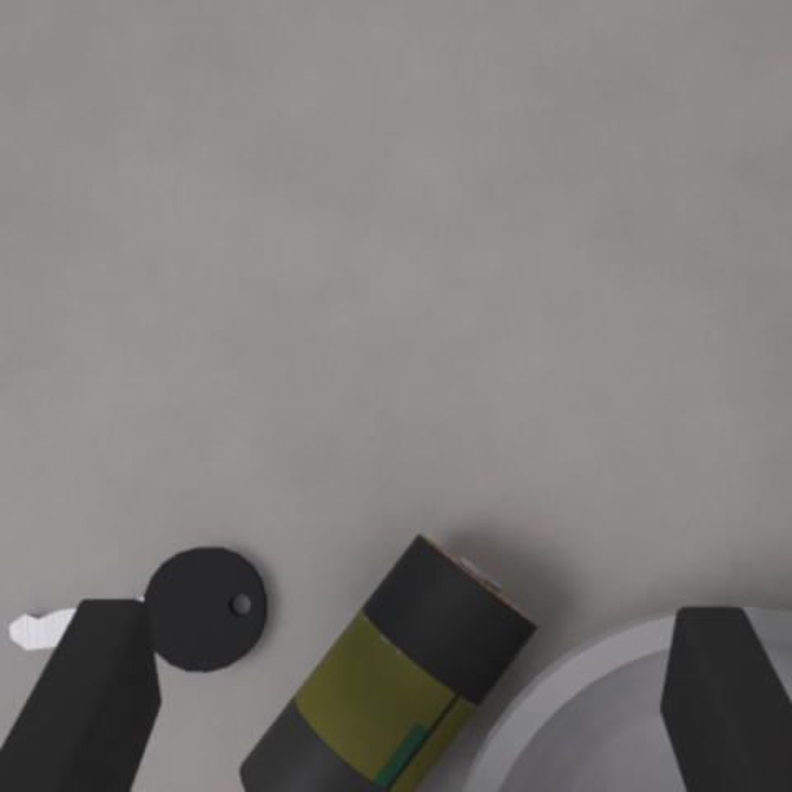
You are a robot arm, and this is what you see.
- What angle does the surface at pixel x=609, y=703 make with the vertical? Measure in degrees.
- 49 degrees.
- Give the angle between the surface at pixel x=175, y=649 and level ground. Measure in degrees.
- 0 degrees.
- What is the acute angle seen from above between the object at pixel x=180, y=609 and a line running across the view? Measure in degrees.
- 15 degrees.
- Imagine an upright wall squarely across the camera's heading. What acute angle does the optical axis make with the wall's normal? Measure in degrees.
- 81 degrees.
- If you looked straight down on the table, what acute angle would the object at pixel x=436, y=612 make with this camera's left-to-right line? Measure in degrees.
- 52 degrees.
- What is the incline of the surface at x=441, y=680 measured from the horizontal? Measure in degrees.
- 19 degrees.
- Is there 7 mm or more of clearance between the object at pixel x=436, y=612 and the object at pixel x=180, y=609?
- Yes.
